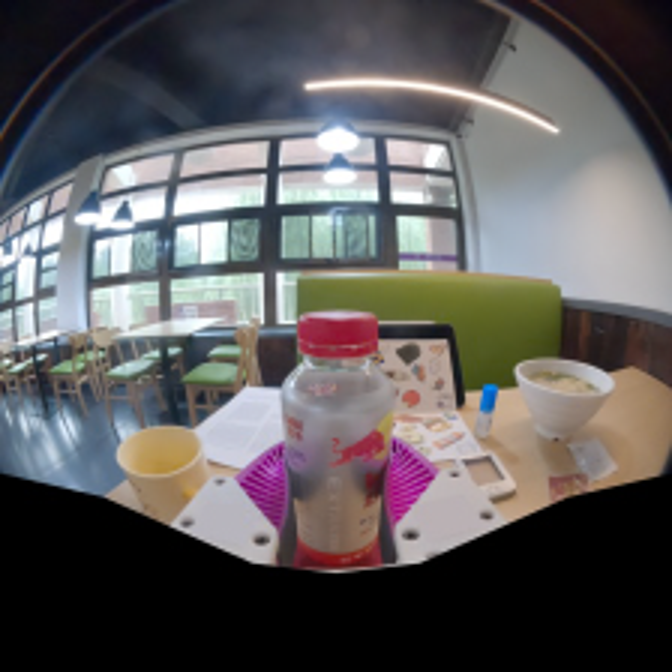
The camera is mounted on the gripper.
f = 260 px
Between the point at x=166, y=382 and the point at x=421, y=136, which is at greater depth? The point at x=421, y=136.
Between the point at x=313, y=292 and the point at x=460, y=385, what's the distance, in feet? 2.4 feet.
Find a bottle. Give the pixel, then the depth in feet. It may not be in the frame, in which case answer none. x=337, y=421, 0.3 feet
